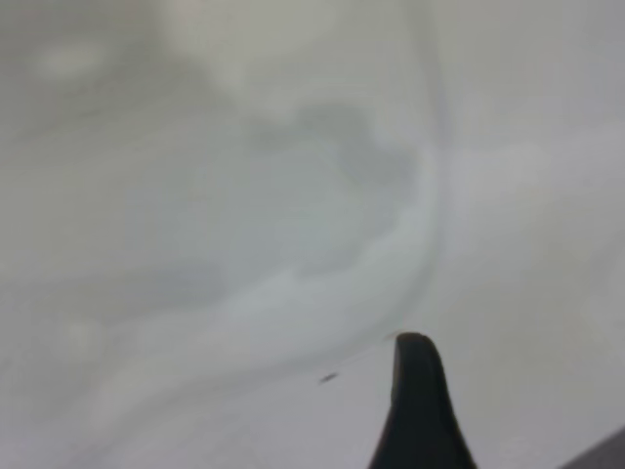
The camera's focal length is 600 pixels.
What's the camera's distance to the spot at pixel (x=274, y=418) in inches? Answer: That's 8.8 inches.
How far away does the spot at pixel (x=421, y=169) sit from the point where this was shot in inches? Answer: Around 8.0 inches.
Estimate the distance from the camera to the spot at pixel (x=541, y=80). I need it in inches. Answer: Maybe 8.2 inches.
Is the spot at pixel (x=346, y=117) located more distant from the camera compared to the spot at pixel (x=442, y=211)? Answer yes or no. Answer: no
